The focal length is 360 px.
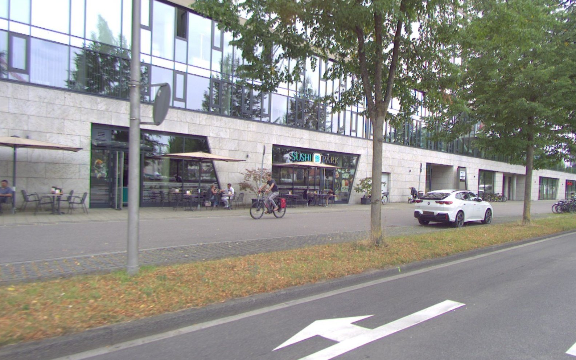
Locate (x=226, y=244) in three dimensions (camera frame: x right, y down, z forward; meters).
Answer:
(-1.55, 1.57, 9.20)

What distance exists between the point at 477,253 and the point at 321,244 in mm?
3709

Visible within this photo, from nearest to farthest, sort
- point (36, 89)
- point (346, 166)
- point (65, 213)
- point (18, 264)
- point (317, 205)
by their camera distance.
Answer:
point (18, 264) < point (65, 213) < point (36, 89) < point (317, 205) < point (346, 166)

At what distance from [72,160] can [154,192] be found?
3784 mm

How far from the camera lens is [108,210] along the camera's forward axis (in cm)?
1570

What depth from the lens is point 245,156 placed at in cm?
2122

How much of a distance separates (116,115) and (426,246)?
1486cm

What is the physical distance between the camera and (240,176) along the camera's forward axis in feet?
69.1

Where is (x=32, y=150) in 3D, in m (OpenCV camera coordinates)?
(-10.37, -1.13, 15.17)

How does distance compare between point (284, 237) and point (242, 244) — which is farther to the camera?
point (284, 237)

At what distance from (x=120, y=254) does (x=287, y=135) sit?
16.3 m

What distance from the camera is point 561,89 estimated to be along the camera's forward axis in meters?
11.7

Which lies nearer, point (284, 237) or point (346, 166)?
point (284, 237)

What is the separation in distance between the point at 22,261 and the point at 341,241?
6.75 metres

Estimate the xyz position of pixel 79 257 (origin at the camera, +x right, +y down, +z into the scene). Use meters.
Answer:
(-4.26, 1.52, 7.54)

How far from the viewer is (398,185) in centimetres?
3040

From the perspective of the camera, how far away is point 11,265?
22.1ft

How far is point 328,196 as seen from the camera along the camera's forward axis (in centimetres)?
2332

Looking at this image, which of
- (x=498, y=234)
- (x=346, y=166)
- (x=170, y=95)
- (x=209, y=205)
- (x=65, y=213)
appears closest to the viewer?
(x=170, y=95)

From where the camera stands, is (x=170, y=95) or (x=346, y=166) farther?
(x=346, y=166)

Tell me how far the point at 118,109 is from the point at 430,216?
14.6 metres

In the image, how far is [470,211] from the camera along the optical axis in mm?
15000

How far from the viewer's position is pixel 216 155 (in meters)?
18.1
